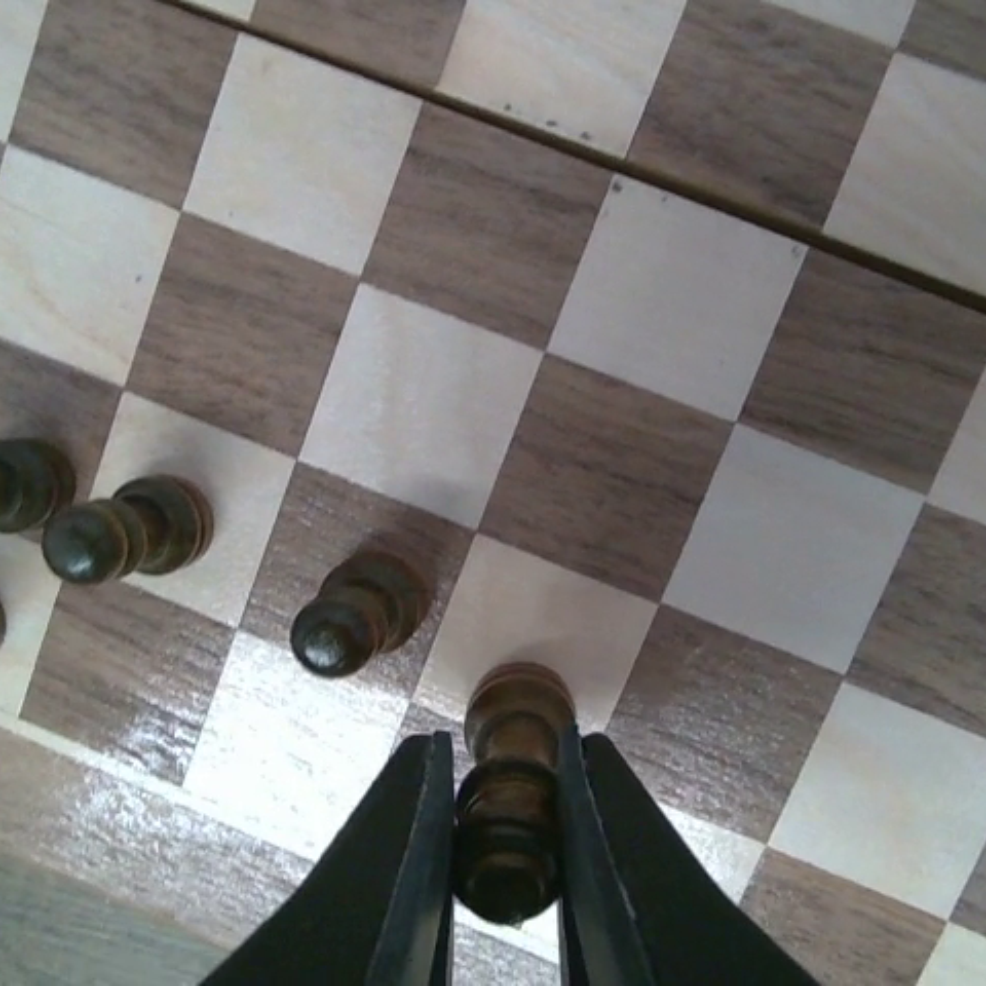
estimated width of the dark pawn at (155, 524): 1 cm
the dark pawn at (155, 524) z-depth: 12 cm
